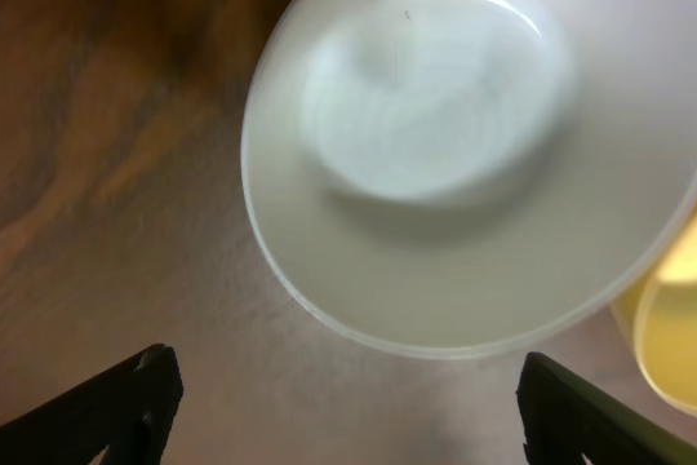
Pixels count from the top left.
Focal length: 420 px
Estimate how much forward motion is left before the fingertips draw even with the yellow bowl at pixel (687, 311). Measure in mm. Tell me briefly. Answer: It's 80 mm.
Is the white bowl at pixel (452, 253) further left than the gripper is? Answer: Nope
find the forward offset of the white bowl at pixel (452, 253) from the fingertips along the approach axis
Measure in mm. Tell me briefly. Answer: Roughly 66 mm ahead of the tips.
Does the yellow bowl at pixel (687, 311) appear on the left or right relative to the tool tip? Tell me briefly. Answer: Right, I think.
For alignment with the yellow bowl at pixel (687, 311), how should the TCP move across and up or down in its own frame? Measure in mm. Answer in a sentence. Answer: It's 151 mm right and 37 mm down in the gripper's frame.
